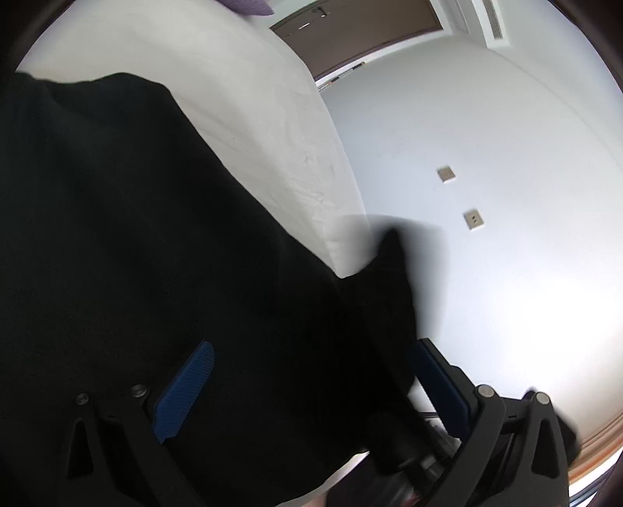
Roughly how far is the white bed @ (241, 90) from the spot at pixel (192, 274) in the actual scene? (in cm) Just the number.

30.2

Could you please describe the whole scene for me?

A large piece of black fabric fills much of the view, with the gripper's dark jaws and blue pads at the bottom. Behind it is what looks like a bed with a white sheet and something purple at its far end. A pale wall with two small wall plates and a brown door are in the background.

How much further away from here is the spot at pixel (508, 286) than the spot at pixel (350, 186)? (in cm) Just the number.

33.8

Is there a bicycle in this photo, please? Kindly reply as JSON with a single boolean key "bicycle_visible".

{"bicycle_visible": false}

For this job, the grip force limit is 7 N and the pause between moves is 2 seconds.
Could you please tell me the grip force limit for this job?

7 N

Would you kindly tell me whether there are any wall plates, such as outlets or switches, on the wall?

Yes, there are.

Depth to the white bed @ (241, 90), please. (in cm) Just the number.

26.7

